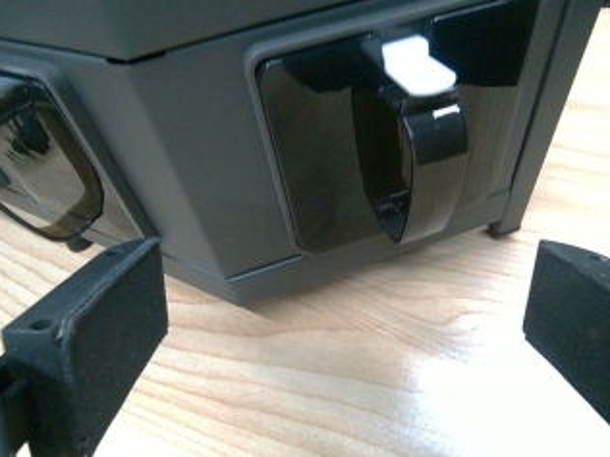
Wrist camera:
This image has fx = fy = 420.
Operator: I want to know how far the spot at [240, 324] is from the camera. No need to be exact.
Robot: 0.20 m
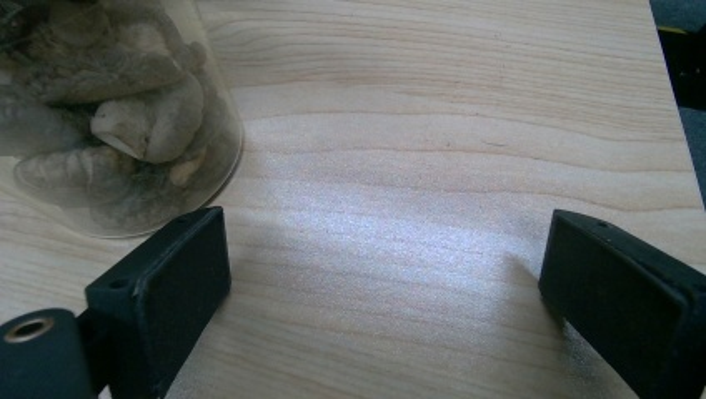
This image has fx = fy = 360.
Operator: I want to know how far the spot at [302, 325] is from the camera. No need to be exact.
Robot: 0.10 m
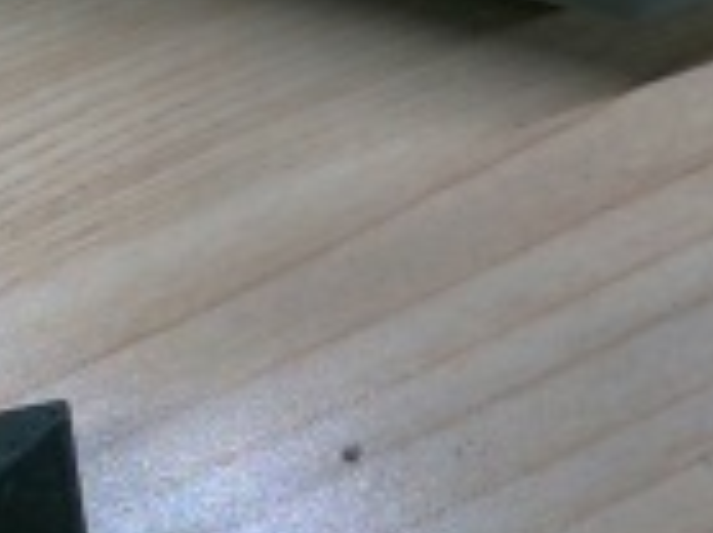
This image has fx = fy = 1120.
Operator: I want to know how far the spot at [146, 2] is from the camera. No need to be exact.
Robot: 0.17 m
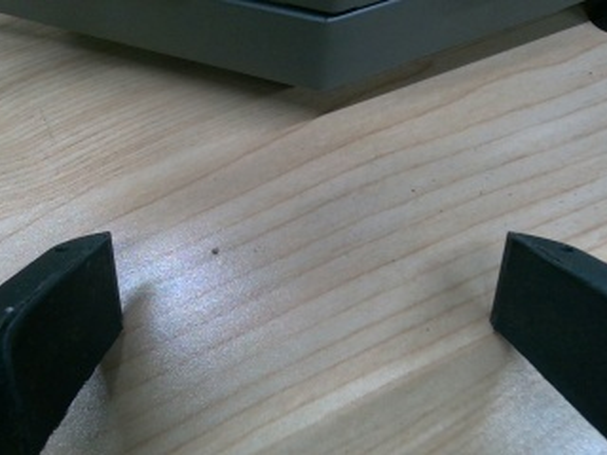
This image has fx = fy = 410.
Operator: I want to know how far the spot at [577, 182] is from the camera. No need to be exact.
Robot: 0.15 m
